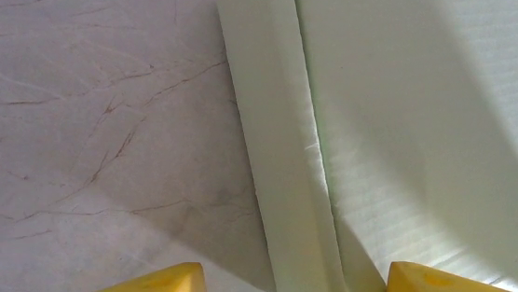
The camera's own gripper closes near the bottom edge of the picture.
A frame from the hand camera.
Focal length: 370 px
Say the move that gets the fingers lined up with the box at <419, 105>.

3.4 cm to the right; 3.8 cm up

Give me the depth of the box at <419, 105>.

~9.9 cm

